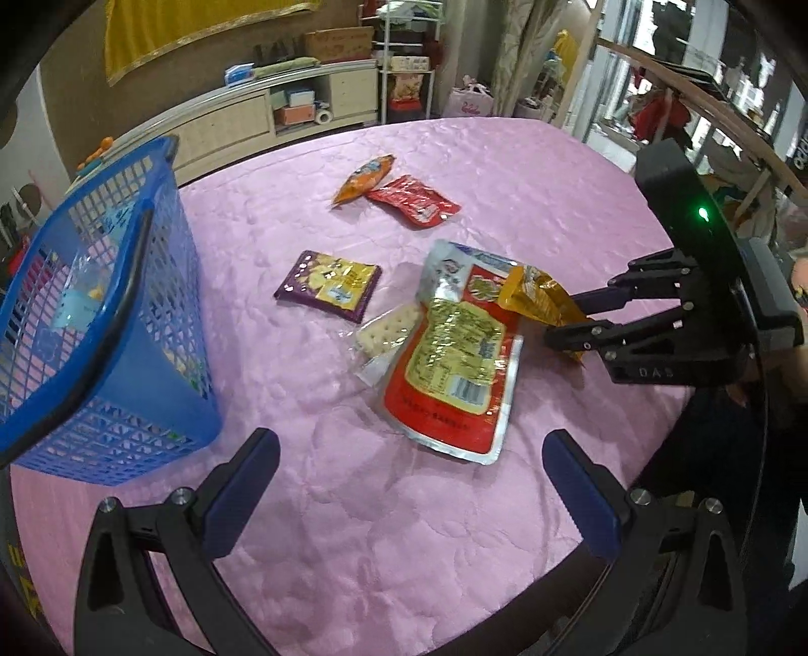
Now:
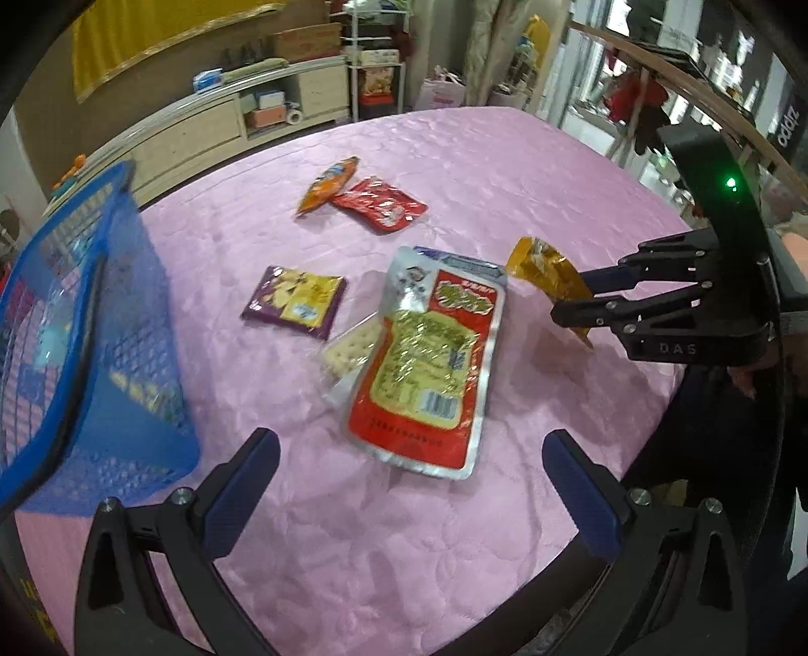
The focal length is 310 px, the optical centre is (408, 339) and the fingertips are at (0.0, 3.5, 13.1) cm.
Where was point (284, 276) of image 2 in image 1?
[319, 261]
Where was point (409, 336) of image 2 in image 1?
[443, 324]
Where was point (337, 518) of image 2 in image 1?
[359, 498]
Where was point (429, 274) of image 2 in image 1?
[463, 268]
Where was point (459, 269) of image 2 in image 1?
[491, 265]
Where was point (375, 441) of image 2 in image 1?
[406, 421]
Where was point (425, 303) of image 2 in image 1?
[459, 293]
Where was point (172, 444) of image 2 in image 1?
[194, 413]
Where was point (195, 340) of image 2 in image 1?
[224, 317]
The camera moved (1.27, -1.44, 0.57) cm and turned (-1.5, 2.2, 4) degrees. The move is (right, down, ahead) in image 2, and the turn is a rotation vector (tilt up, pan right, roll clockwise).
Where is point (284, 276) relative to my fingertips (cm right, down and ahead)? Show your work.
Same point in image 1: (319, 261)
Lens distortion: small
Without the rotation = (319, 261) rotated by (1.5, -2.2, -4) degrees = (300, 258)
Disparity in y = 258 - 276 = -18 px
Pixels from centre = 258 - 339 = -81 px
Depth = (focal length * move down - pixels from centre * move ahead) / disparity = (310 * (-1.44) - (-81) * 0.57) / (-18) = (-446.4 - (-46.17)) / (-18) = -400.23 / (-18) = 22.2 cm
Right of the camera: about -9.6 cm
Down from the camera: about -4.8 cm
From the fingertips = (right, down, depth) - fingertips = (-9.6, -4.8, 22.2) - (0.0, 3.5, 13.1) = (-9.6, -8.3, 9.1) cm
Between the fingers? no
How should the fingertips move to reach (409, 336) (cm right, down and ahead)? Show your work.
Same point in image 1: (443, 324)
Lens distortion: small
Without the rotation = (443, 324) rotated by (1.5, -2.2, -4) degrees = (430, 314)
Disparity in y = 314 - 336 = -22 px
Pixels from centre = 314 - 339 = -25 px
Depth = (focal length * move down - pixels from centre * move ahead) / disparity = (310 * (-1.44) - (-25) * 0.57) / (-22) = (-446.4 - (-14.25)) / (-22) = -432.15 / (-22) = 19.6 cm
Right of the camera = (x - centre x) * depth / focal length = (409 - 408) * 19.6 / 310 = 0.1 cm
Down from the camera = (y - centre y) * depth / focal length = (336 - 339) * 19.6 / 310 = -0.2 cm
From the fingertips = (right, down, depth) - fingertips = (0.1, -0.2, 19.6) - (0.0, 3.5, 13.1) = (0.1, -3.7, 6.5) cm
Between the fingers? no
